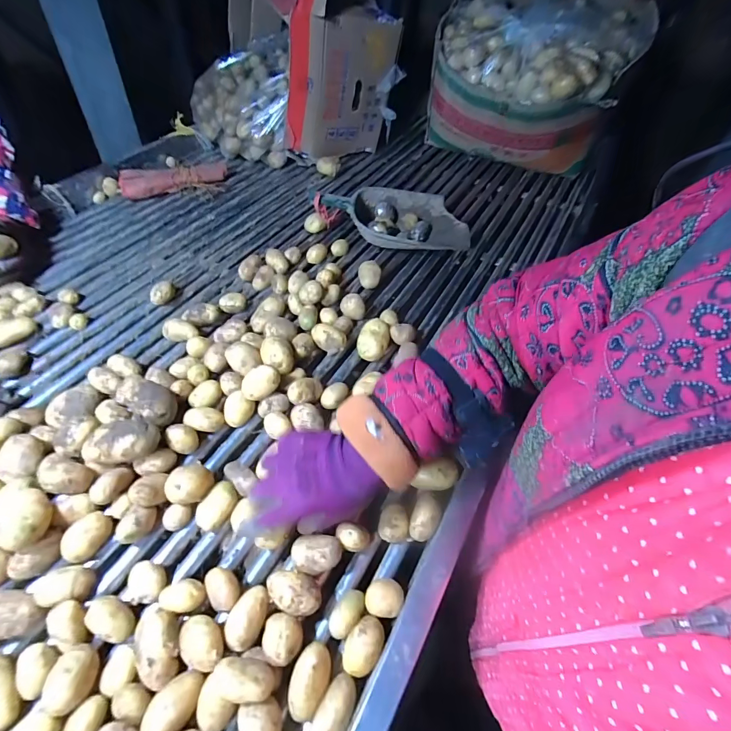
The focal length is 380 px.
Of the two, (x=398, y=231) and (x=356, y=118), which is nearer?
(x=398, y=231)

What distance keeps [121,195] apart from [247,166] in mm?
309

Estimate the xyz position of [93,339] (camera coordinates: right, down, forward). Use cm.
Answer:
(-43.9, -4.3, 60.1)

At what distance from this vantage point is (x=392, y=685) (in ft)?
1.080

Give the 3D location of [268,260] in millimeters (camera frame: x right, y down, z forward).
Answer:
(-184, -199, 714)

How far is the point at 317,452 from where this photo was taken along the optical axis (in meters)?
0.386

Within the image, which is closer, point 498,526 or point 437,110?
point 498,526

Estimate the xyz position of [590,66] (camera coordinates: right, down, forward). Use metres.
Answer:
(0.443, -0.593, 0.766)

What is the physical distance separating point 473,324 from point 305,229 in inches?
22.32

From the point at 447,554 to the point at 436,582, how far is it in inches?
1.11

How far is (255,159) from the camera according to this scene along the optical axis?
3.213ft

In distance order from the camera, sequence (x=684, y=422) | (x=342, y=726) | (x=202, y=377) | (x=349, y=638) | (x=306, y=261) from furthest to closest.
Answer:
1. (x=306, y=261)
2. (x=202, y=377)
3. (x=349, y=638)
4. (x=342, y=726)
5. (x=684, y=422)

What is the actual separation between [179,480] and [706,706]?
42.5 cm

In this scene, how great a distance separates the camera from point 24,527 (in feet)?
1.217

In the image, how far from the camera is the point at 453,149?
109.0 centimetres

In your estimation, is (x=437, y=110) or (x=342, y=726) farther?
(x=437, y=110)

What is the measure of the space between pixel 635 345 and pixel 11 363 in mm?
725

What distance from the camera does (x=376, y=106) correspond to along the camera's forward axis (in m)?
0.993

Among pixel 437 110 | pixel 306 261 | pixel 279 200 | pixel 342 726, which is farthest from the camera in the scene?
pixel 437 110

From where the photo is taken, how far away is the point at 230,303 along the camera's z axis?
63.6 cm

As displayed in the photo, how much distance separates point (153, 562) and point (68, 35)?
3.429ft

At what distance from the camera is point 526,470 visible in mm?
288

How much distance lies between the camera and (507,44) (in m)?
0.828
